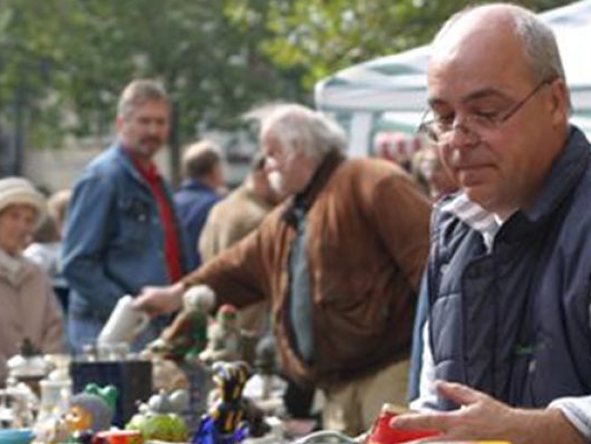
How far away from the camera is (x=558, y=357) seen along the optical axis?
17.5ft

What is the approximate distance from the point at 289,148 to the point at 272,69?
62.9 m

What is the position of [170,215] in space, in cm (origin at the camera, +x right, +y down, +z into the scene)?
(-47, -2, 1388)

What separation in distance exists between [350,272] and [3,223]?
8.85 feet

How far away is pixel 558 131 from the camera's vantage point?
5.41 metres

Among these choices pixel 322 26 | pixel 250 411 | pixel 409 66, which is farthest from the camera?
pixel 322 26

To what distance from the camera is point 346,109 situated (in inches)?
431

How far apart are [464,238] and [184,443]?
68.6 inches

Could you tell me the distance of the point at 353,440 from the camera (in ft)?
17.9

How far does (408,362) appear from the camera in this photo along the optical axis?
38.7 feet

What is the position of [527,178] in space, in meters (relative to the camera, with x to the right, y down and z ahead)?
(0.34, -0.06, 5.39)

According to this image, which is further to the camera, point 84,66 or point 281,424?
point 84,66

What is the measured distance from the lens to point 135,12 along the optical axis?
6846 cm

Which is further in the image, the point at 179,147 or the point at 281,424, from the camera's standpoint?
the point at 179,147

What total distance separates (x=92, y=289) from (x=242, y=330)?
2.44 m

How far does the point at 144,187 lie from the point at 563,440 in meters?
8.75

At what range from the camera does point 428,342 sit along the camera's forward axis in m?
6.14

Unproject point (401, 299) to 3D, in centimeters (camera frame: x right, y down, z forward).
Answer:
(34, 25, 1186)

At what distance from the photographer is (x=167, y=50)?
6872cm

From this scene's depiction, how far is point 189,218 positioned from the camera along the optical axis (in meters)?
18.6

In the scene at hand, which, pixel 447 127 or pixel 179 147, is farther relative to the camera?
pixel 179 147

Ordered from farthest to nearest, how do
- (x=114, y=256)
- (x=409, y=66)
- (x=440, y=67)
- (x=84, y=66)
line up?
1. (x=84, y=66)
2. (x=114, y=256)
3. (x=409, y=66)
4. (x=440, y=67)

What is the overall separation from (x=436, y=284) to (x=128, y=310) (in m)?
4.47
